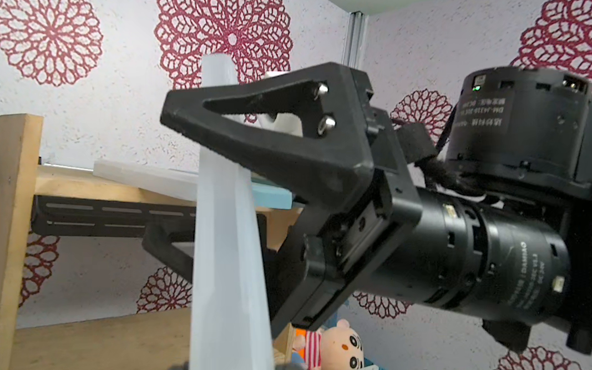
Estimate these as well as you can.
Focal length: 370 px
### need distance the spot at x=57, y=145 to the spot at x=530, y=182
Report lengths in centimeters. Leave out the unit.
65.8

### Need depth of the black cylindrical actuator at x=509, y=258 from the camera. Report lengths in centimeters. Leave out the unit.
18.3

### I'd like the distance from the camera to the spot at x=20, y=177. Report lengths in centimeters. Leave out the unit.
28.4

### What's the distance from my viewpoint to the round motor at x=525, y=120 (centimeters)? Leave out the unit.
19.8

